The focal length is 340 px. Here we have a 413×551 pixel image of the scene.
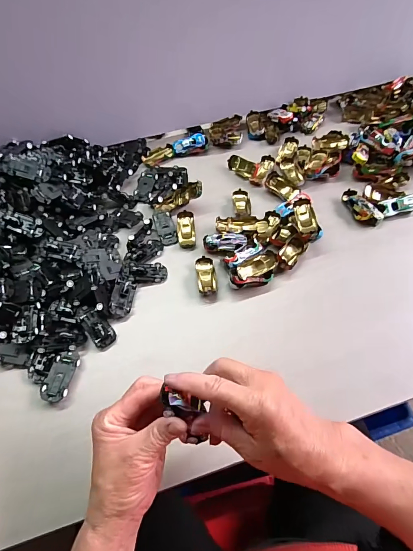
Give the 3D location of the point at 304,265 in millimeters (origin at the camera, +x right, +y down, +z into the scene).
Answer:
(149, -16, 512)

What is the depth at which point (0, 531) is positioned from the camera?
1.126ft

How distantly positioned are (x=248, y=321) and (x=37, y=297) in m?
0.291

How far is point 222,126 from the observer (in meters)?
0.687

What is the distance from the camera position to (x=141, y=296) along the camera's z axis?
0.490m

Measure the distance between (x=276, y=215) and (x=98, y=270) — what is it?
0.945 ft

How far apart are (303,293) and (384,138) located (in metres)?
0.335

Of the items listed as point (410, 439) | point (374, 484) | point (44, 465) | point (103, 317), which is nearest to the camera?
point (374, 484)

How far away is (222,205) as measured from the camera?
1.896 feet

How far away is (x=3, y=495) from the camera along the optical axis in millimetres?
360

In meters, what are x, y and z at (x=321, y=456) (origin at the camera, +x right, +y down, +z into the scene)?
(0.085, 0.134, 0.249)

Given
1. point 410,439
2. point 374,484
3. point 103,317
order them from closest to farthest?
point 374,484, point 103,317, point 410,439

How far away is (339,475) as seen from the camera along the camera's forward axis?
250 millimetres

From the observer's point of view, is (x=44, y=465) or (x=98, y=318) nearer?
(x=44, y=465)

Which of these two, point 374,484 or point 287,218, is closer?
point 374,484

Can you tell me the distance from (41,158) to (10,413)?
1.241 ft

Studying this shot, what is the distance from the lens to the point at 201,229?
55.2 cm

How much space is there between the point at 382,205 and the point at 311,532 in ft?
1.633

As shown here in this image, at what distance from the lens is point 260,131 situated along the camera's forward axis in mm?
660

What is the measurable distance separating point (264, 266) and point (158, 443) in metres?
0.292

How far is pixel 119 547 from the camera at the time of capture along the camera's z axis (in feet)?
0.905

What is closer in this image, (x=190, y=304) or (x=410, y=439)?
(x=190, y=304)

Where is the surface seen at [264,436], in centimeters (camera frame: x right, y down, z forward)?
(4.3, 11.9, 24.9)
